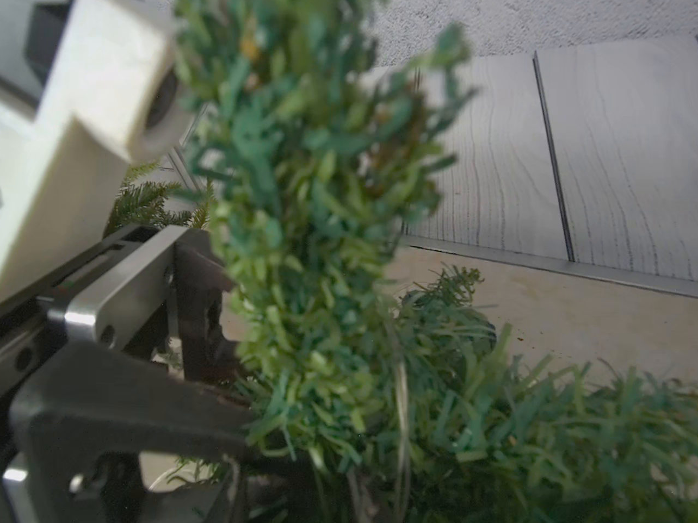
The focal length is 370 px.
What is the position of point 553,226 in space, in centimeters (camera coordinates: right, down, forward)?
(26.0, -4.2, 51.7)

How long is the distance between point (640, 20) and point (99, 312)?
47.1 centimetres

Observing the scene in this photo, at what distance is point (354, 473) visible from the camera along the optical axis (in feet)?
0.287

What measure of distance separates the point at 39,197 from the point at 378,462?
0.342 ft

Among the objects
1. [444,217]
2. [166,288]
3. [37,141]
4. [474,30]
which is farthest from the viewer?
[444,217]

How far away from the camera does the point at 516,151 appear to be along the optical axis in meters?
0.484

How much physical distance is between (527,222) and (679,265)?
0.155m

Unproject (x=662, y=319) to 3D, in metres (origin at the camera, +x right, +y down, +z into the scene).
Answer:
(0.333, 0.058, 0.446)

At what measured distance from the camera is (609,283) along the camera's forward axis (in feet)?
1.595

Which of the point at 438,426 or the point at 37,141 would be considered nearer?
the point at 37,141

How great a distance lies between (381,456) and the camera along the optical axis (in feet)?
0.310

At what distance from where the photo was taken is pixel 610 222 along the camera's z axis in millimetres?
482

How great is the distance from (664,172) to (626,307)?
0.140 metres

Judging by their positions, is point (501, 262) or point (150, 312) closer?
point (150, 312)

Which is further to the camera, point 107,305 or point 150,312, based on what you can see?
point 150,312

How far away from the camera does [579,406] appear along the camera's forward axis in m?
0.108

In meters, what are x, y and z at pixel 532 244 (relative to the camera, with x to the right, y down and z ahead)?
(0.248, -0.022, 0.546)

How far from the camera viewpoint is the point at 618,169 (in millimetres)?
444

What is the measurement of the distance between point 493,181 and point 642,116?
0.509ft

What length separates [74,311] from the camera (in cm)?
8.3

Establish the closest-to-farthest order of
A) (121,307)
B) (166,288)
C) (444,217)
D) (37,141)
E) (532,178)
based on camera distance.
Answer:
(37,141) → (121,307) → (166,288) → (532,178) → (444,217)

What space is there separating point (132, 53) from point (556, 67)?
1.485ft

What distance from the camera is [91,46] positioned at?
0.066m
